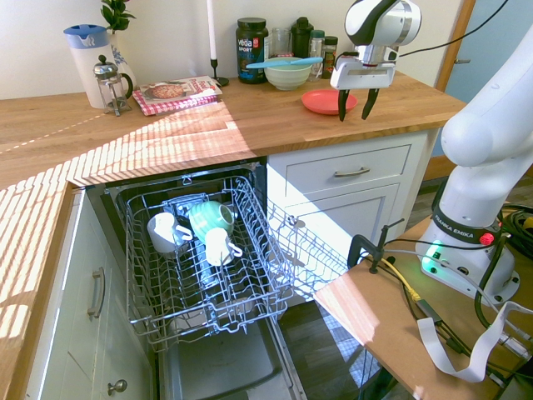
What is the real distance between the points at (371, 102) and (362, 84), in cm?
8.1
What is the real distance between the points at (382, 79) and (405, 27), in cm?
20.3
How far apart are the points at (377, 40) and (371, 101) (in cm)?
24.2
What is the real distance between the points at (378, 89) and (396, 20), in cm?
25.0
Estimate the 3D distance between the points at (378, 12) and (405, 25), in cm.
9.8
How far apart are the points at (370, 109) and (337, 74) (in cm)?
18.0
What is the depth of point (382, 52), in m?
0.853
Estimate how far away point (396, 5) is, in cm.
71.7
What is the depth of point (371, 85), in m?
0.927
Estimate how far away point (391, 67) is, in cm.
91.5
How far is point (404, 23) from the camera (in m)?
0.727
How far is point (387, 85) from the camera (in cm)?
95.0
